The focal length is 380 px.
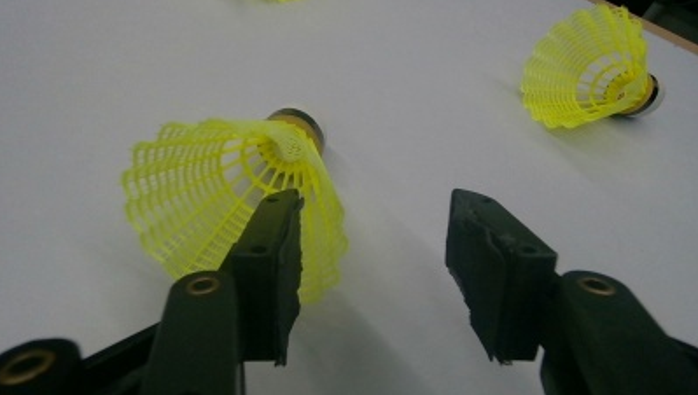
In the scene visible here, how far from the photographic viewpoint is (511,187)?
0.603 feet

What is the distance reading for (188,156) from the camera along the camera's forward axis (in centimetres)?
11.6

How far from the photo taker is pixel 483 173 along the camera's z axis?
0.19 m

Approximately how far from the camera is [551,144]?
0.695 feet

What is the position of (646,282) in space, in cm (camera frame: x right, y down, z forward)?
(12.7, 3.6, 16.4)

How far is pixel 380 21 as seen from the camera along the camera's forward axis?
0.853ft

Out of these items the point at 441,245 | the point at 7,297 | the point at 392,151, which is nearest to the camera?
the point at 7,297

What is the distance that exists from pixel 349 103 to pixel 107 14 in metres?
0.15

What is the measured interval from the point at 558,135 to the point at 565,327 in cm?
18.6

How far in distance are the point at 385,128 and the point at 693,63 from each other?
303 millimetres

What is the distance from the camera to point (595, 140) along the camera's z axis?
22.2 centimetres

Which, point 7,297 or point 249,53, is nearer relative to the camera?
point 7,297

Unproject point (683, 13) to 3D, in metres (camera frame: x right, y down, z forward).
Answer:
(1.111, -0.615, 1.276)

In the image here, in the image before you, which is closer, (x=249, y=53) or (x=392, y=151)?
(x=392, y=151)

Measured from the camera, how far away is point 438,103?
21.4cm

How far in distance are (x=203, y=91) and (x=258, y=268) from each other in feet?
0.47

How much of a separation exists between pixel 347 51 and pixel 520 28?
0.511ft

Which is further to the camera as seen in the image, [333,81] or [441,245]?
[333,81]

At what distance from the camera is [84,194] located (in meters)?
0.14

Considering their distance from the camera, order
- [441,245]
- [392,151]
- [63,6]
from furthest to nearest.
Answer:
[63,6], [392,151], [441,245]

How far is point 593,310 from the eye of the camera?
61 mm

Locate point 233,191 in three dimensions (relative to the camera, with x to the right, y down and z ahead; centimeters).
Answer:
(-4.2, -0.2, 13.7)

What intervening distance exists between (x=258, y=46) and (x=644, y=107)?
0.746 feet
